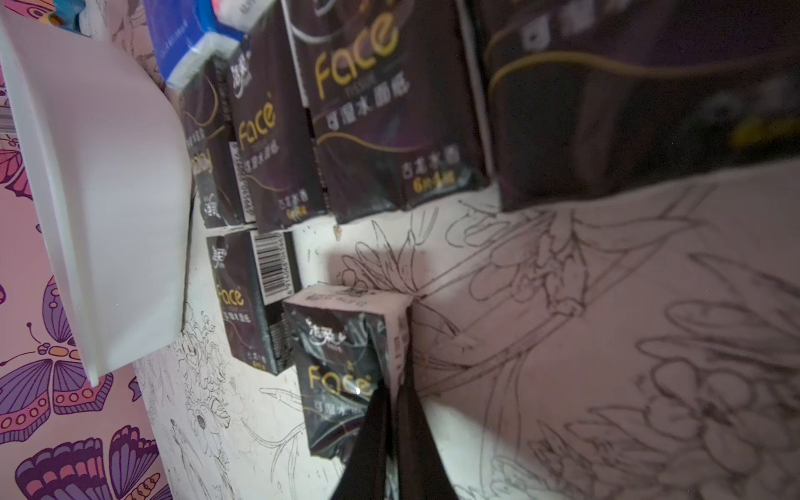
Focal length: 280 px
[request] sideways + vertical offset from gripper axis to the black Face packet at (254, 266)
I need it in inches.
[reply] left 2.4 in, then up 1.0 in
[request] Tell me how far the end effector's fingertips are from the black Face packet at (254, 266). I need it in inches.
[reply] roughly 3.0 in
